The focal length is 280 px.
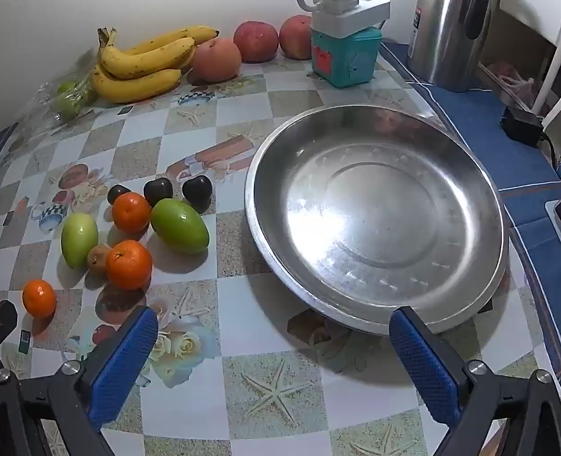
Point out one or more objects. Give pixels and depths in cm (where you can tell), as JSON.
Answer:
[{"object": "empty steel basin", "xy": [372, 216], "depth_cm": 23.2}, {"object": "steel flask", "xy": [450, 7]}]

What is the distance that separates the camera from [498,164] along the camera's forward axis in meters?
0.26

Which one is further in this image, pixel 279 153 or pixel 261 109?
pixel 261 109

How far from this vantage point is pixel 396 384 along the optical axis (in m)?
0.16

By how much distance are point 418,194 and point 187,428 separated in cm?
27.4

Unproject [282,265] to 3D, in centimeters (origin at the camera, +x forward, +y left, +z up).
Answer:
(17.7, -0.1, -2.4)

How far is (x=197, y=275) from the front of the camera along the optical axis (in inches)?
8.21

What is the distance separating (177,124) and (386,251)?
0.887 feet

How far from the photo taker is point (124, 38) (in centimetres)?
36.7

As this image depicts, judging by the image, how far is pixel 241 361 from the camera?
174 mm

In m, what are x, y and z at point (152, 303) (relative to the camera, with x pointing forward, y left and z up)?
(0.197, 0.099, -0.059)

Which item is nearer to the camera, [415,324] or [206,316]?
[415,324]

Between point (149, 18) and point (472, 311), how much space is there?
1.946 ft

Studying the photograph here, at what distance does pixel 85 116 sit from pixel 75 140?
70mm

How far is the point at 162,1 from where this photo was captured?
1.087 ft

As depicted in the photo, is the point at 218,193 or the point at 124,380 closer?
the point at 124,380

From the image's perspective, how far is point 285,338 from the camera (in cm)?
18.2

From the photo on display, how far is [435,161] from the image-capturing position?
0.25 m
